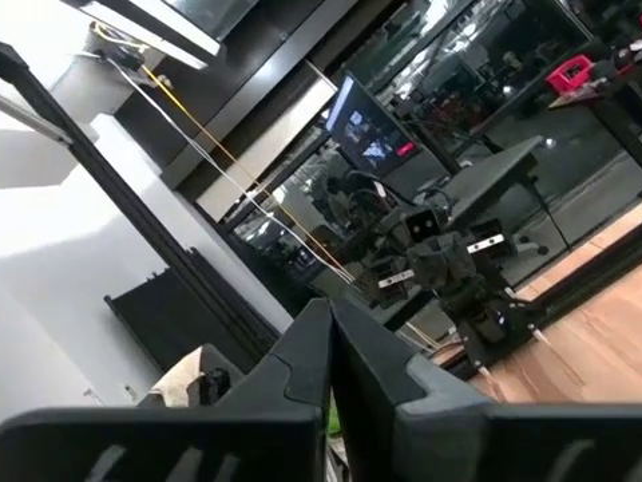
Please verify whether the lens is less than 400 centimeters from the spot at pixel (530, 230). Yes.
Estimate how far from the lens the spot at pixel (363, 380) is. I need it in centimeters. 7.4
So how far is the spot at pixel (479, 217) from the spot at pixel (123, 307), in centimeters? 281.7
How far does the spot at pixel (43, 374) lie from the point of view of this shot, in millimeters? 2801
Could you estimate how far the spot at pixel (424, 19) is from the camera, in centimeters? 351.5
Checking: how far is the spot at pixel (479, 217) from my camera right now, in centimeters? 121.7
